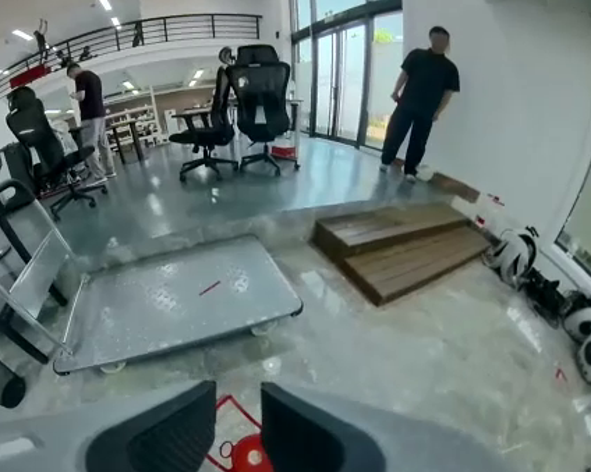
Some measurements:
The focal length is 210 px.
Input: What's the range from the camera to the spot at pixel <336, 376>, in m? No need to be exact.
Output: 0.77 m.
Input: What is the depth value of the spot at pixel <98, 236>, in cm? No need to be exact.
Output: The camera is 99 cm from the spot at pixel <98, 236>.
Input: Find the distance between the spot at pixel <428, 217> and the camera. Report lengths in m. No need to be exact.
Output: The spot at pixel <428, 217> sits about 1.85 m away.
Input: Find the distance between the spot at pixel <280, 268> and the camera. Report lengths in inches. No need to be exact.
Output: That's 52 in.
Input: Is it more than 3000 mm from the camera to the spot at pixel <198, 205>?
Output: no
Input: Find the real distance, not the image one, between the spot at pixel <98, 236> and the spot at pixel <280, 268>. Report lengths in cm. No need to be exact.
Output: Somewhere around 122 cm.
